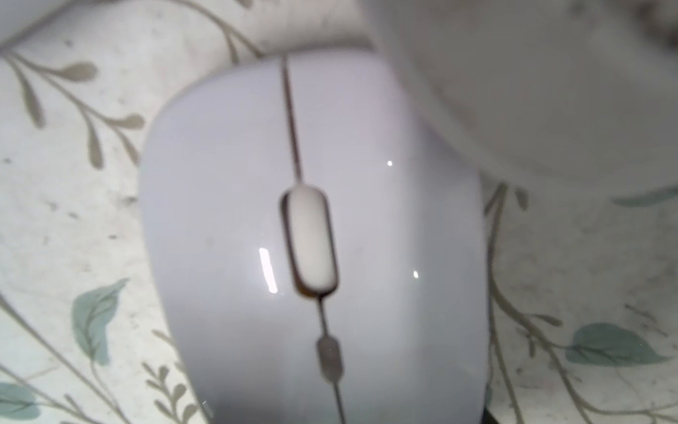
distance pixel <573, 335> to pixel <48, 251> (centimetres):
12.8
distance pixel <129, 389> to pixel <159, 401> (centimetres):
0.9
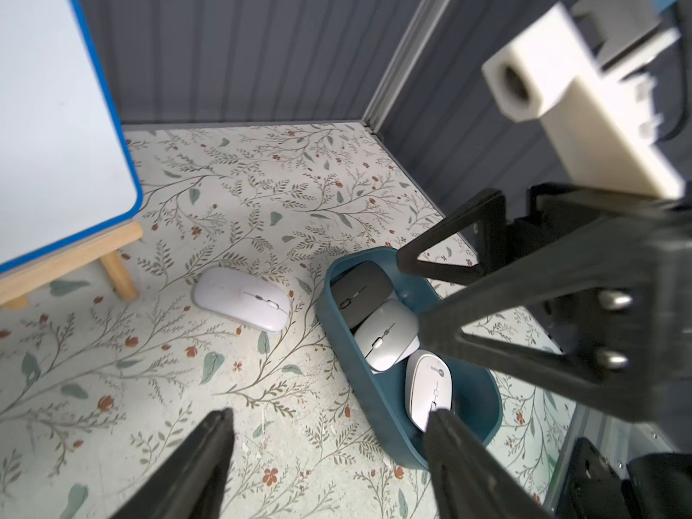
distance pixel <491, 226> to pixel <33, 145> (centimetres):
31.2
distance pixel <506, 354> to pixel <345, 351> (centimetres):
23.0
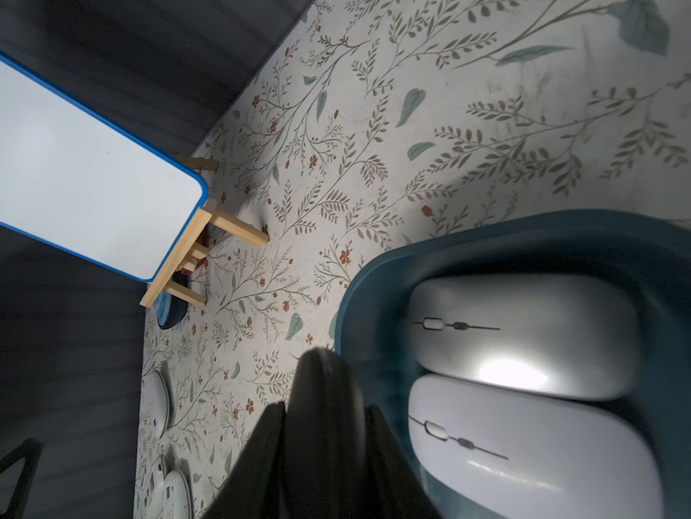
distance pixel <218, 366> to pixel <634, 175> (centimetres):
45.7
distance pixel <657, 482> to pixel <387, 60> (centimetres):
30.0
